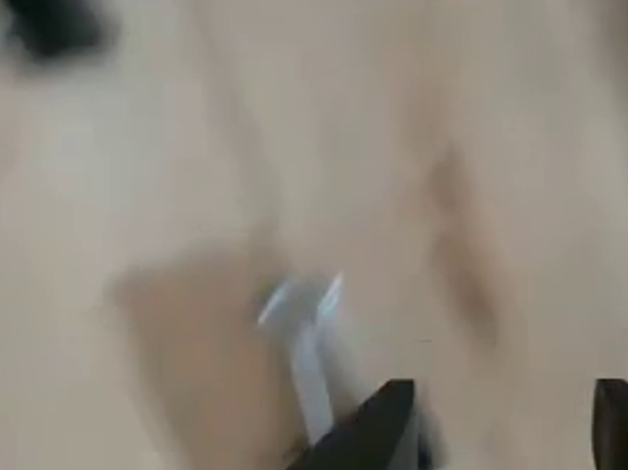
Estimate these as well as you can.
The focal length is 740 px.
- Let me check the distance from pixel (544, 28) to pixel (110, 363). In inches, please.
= 5.1
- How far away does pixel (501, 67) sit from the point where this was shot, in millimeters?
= 178
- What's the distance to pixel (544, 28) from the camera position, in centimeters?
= 17.9
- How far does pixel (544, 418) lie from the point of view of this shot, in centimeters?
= 17.7
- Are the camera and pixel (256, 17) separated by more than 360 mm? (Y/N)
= N.
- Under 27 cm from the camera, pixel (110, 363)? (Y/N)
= Y.
